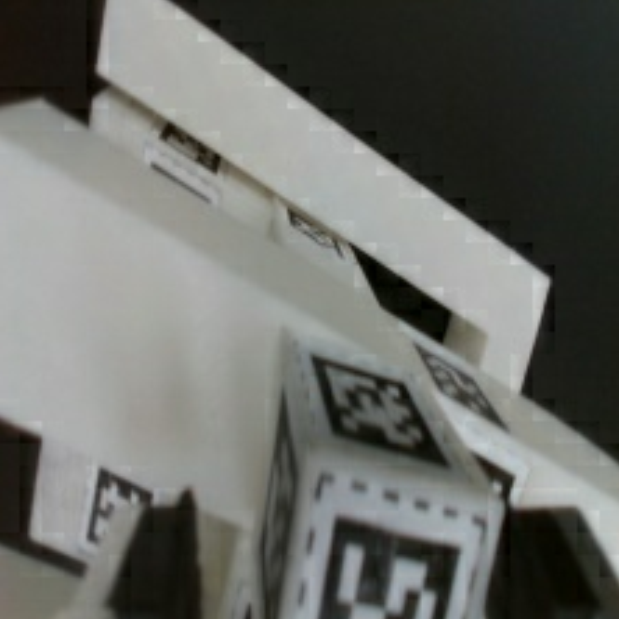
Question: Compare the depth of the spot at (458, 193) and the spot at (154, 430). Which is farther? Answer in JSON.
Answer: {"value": "spot at (458, 193)"}

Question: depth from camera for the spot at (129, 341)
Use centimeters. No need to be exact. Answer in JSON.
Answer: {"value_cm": 9}

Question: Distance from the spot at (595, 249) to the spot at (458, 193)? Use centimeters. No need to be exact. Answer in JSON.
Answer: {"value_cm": 7}

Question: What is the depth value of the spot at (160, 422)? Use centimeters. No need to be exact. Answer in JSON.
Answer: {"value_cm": 9}

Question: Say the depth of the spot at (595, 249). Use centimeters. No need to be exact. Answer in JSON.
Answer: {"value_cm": 20}

